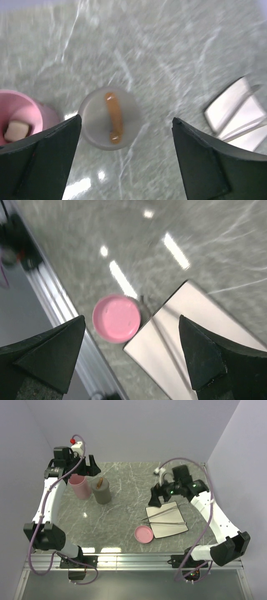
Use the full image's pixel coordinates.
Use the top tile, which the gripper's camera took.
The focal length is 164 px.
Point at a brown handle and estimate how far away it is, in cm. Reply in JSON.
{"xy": [113, 117], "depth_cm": 25.5}
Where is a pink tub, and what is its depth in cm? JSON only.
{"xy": [20, 116], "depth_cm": 36.4}
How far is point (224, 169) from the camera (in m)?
0.065
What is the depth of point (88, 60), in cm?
42.9
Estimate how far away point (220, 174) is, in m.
0.069
